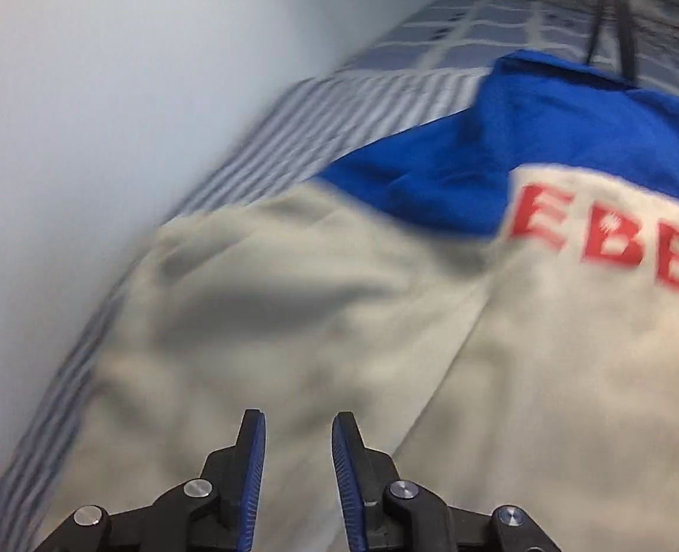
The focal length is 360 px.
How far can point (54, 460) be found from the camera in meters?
0.21

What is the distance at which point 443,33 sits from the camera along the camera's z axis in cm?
55.1

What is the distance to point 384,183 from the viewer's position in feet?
0.83

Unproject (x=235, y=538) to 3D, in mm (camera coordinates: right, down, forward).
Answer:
(-20, 54, 58)

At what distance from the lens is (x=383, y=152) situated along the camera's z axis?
0.27 m

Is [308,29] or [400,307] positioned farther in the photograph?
[308,29]

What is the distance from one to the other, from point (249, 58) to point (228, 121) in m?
0.10

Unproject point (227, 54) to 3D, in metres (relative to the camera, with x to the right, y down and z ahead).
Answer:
(-0.124, -0.279, 0.373)

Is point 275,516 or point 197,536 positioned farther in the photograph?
point 275,516

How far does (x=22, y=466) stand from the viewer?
0.714 feet

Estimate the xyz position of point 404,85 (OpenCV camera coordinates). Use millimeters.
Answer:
(83, -227, 384)

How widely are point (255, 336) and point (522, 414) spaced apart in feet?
0.54

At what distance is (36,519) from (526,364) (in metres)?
0.40

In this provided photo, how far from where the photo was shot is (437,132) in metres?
0.29

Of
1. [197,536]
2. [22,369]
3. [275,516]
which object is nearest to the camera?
[197,536]

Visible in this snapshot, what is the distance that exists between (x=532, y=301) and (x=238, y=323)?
182 mm

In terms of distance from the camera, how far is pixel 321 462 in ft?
0.53

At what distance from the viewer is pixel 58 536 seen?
43 millimetres

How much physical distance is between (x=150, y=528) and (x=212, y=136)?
16.72 inches

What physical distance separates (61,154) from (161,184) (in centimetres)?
12.3

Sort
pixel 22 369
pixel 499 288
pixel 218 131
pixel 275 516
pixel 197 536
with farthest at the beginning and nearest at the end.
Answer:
pixel 218 131
pixel 22 369
pixel 499 288
pixel 275 516
pixel 197 536

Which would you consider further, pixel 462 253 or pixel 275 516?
pixel 462 253

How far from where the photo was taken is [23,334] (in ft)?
0.81
